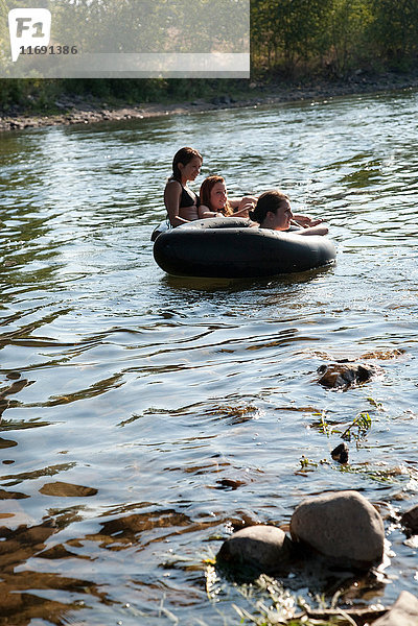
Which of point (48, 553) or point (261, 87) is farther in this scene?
point (261, 87)

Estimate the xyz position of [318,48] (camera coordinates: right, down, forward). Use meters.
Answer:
(5.99, -14.54, 47.06)

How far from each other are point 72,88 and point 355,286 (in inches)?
1388

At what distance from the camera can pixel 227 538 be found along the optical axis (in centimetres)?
339

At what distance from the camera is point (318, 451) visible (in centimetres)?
419

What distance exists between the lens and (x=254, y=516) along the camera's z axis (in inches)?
143

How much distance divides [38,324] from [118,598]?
4.31 m

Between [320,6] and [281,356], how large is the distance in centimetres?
4524

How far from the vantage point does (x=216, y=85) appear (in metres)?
44.9

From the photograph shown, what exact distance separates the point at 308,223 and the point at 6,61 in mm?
34747

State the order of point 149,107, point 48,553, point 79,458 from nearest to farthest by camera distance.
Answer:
point 48,553, point 79,458, point 149,107

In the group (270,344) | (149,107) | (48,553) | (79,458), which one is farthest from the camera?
(149,107)

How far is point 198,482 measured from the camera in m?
4.03

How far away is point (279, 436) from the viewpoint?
444cm

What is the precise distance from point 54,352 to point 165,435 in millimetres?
2032

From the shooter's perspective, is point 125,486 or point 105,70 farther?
point 105,70

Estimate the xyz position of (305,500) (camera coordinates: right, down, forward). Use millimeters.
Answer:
(381, 740, 3383)

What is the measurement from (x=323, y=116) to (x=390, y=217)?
1800 centimetres

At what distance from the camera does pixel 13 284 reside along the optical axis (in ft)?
29.1

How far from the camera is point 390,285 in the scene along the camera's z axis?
24.6ft

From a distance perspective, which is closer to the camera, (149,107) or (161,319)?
(161,319)

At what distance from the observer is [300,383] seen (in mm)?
5211

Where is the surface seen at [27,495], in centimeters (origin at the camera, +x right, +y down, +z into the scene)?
(-86, 87, 407)
